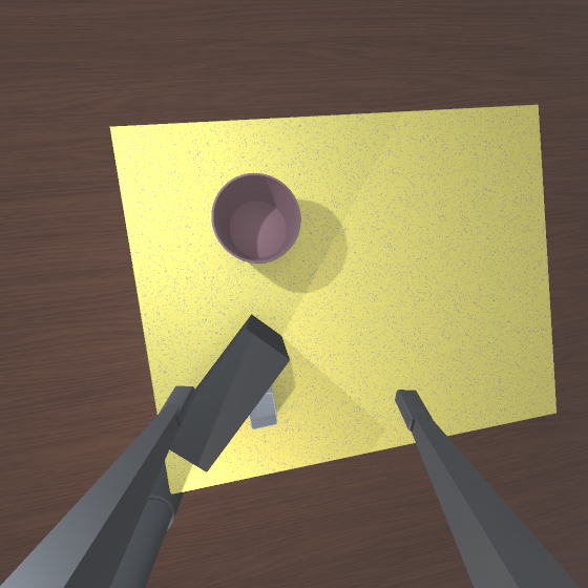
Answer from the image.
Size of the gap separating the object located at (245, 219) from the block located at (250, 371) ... 0.100 m
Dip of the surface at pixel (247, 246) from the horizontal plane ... 1°
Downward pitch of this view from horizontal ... 83°
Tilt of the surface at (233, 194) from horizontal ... 82°
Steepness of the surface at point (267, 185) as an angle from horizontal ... 84°
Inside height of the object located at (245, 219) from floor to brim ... 0.093 m
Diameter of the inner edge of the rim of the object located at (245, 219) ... 0.143 m
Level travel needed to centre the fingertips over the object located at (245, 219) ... 0.163 m
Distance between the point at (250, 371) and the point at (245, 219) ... 0.303 m
